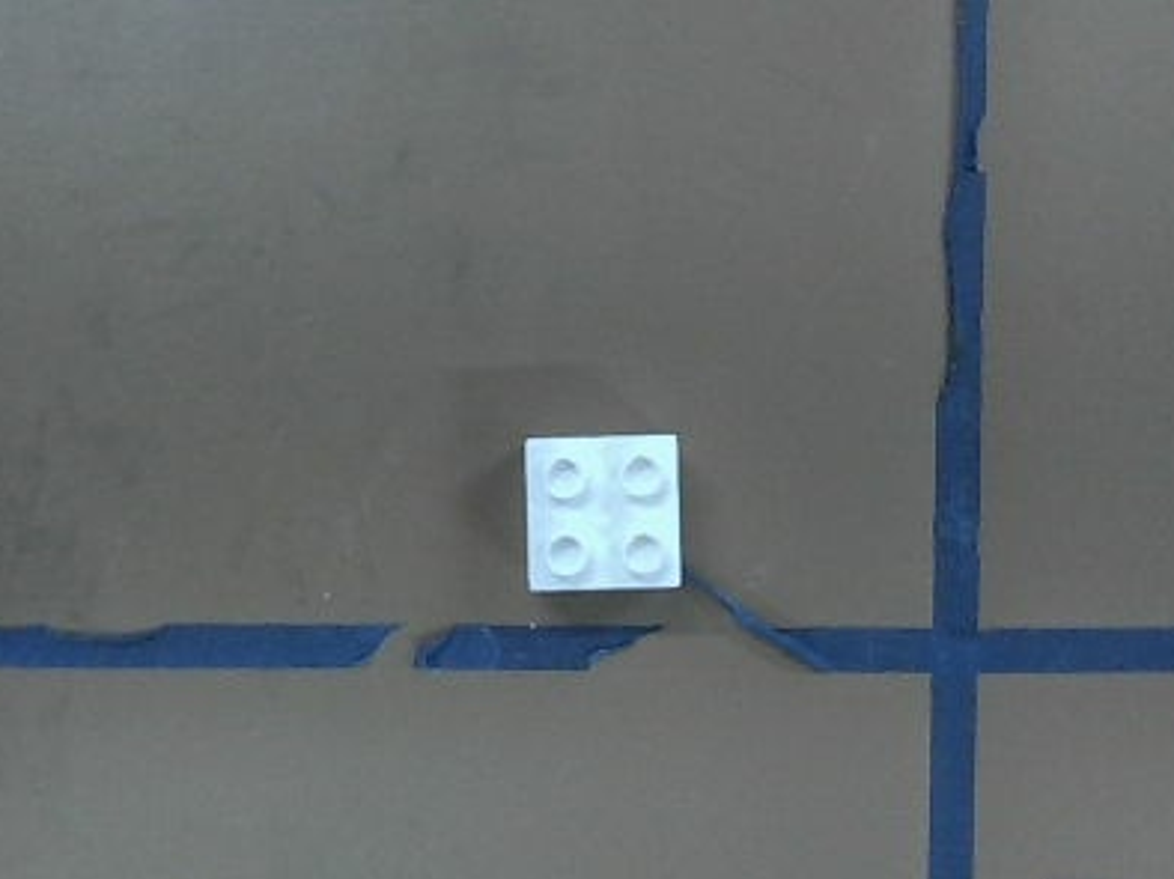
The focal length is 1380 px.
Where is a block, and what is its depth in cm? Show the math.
Pixel: (600, 493)
Edge pixels: (600, 436), (605, 588)
Size in the image = sqrt((605 - 600)^2 + (588 - 436)^2) = 152 px
Physical size: about 3.1 cm
Distance from the camera = focal length * physical size / size in the image = 1380 * 3.1 / 152 = 28.1 cm
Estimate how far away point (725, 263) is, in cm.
30.4
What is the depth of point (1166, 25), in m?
0.304
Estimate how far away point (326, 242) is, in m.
0.303
